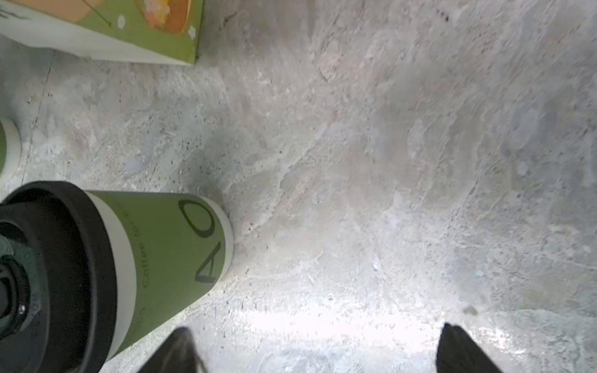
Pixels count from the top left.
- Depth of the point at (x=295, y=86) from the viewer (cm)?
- 24.2 centimeters
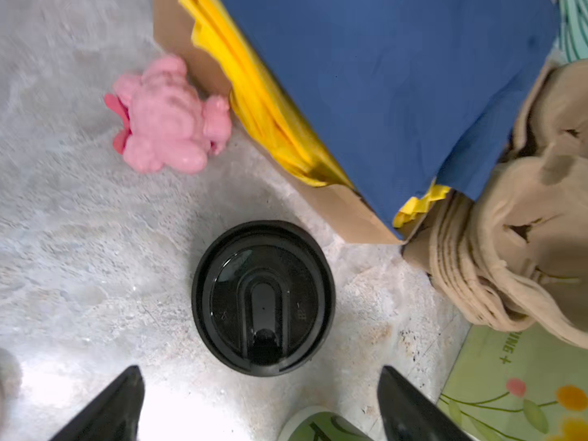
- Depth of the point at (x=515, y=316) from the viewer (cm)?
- 22.9 centimeters
